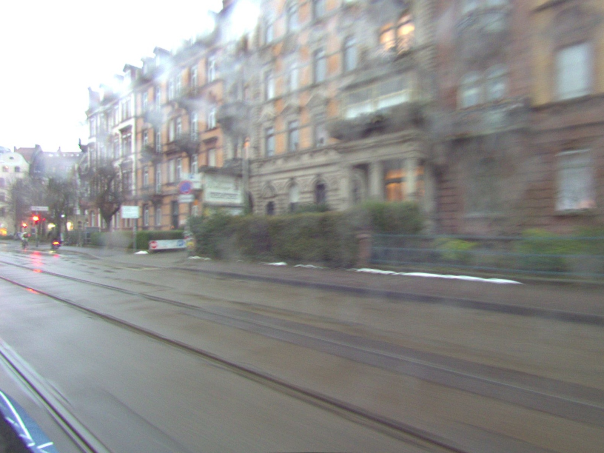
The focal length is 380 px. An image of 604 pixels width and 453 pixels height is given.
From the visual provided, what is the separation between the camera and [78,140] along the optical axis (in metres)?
47.3

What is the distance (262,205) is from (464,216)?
1334 cm

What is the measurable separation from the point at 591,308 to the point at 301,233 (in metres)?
9.36

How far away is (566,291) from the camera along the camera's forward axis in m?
8.40

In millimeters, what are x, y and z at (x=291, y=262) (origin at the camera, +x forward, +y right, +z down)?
(14846, -401, 1369)

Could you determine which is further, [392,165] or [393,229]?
[392,165]

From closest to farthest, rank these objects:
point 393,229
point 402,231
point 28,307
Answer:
point 28,307
point 393,229
point 402,231

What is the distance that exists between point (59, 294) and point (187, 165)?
23.7 m

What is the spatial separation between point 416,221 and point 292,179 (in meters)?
10.2

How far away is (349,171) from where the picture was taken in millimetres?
18040

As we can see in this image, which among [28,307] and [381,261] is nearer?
[28,307]

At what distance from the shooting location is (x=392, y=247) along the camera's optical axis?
1380 centimetres

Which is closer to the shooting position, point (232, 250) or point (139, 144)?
point (232, 250)

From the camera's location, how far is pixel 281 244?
1521 cm

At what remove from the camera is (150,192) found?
36432 millimetres

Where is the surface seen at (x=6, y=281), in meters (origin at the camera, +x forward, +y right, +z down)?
(12.48, -9.55, 1.74)

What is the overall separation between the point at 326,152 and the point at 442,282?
12.8m

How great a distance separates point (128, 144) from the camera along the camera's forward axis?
39.8 m

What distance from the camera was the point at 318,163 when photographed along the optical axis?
21.8 metres

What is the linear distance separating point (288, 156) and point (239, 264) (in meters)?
9.13

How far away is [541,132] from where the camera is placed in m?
14.2

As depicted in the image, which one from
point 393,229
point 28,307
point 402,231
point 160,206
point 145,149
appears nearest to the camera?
point 28,307

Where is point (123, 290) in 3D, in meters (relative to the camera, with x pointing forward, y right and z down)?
(9.97, -4.66, 1.63)
